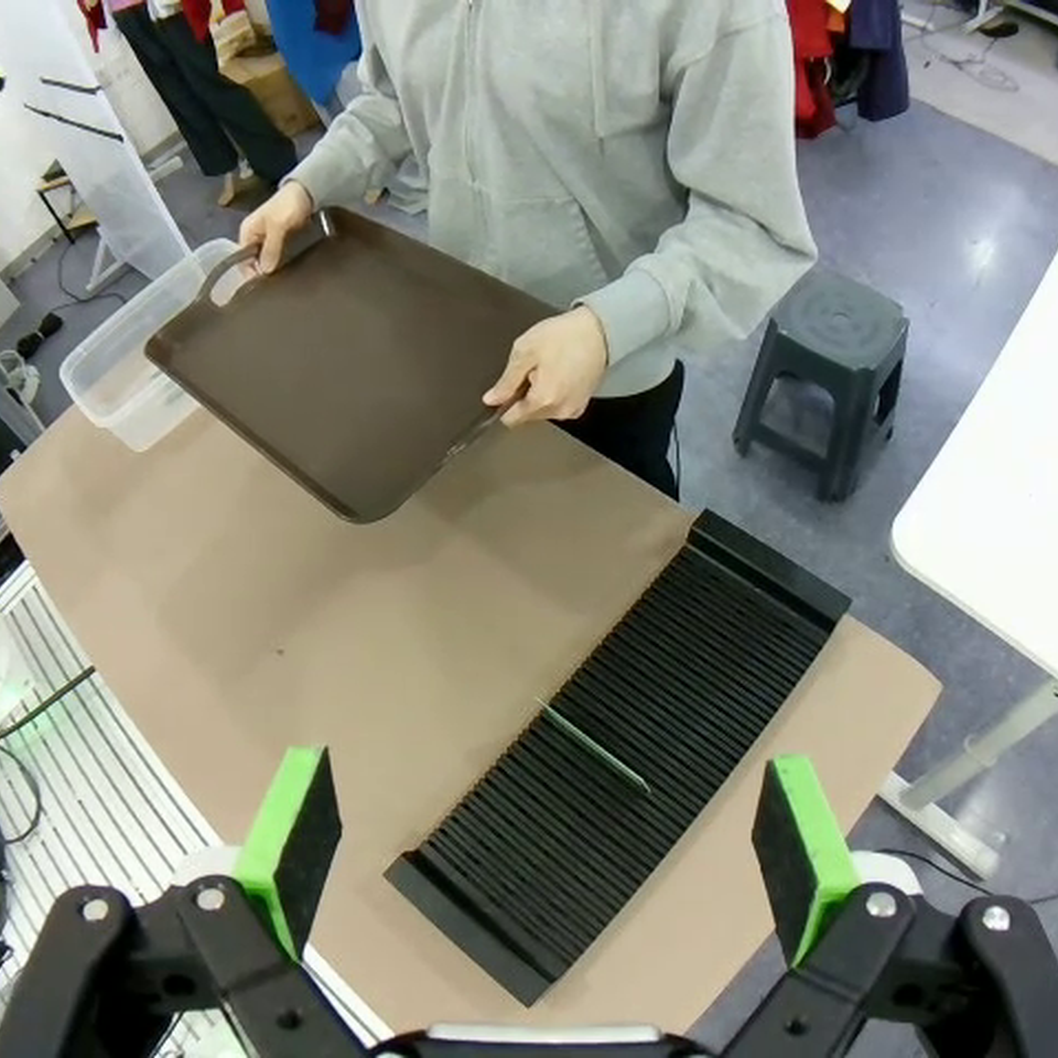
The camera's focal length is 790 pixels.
Query: How about the rack at pixel <691, 664>, does it exceed 370mm across? Write 1 for yes and 0 for no.
Result: 0
Query: What's the z-distance of the rack at pixel <691, 664> from the camera in mm?
Result: About 739mm.
